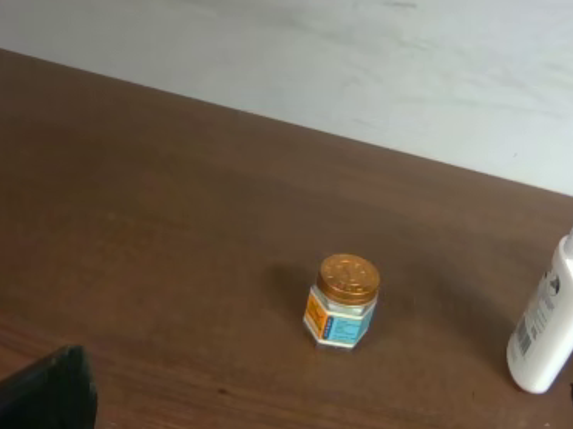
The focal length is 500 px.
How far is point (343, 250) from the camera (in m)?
0.429
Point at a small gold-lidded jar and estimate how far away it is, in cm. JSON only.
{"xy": [342, 304], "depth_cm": 31.2}
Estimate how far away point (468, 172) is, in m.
0.628
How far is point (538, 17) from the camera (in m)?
0.550
